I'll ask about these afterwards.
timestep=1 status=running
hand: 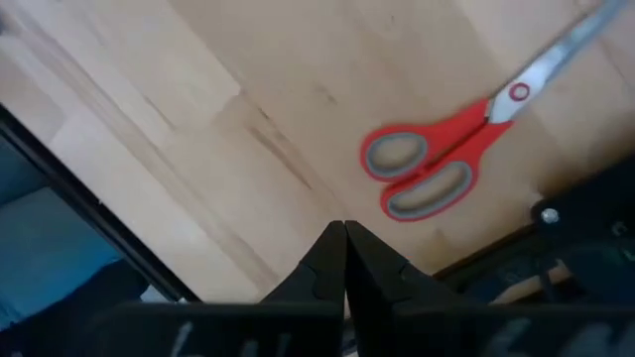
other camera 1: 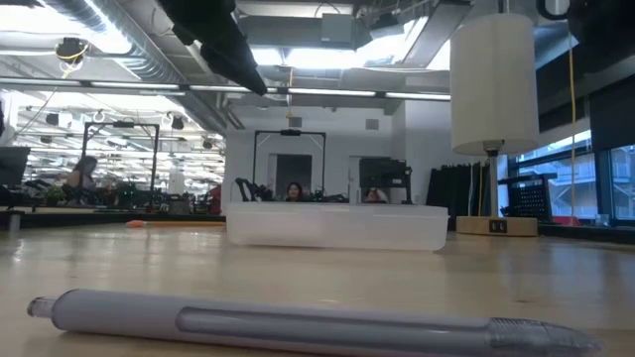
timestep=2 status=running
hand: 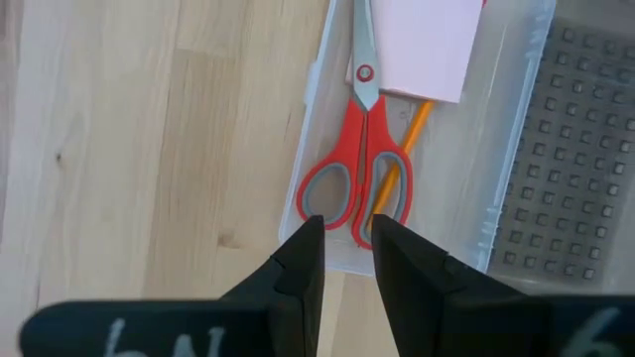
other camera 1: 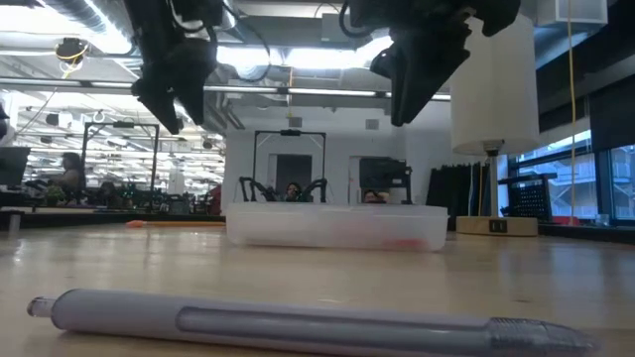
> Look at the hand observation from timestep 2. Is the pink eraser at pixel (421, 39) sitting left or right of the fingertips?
Right
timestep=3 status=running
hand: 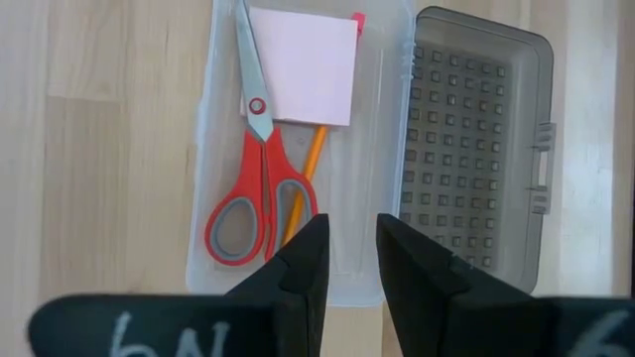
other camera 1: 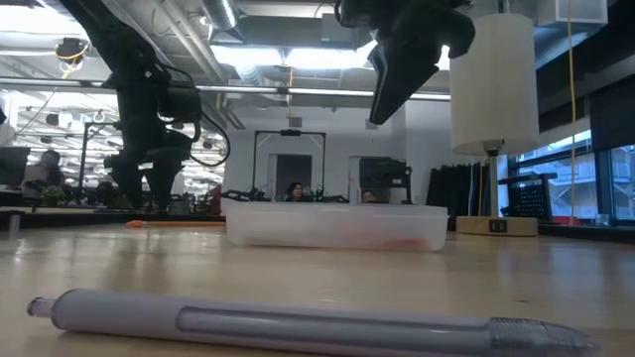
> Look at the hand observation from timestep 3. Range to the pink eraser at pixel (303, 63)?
About 225mm
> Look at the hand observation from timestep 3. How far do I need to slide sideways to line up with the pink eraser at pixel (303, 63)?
Left 20mm
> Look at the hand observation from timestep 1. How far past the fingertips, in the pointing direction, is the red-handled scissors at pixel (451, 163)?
About 117mm
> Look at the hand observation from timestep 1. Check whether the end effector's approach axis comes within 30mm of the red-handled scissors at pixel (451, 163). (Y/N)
N
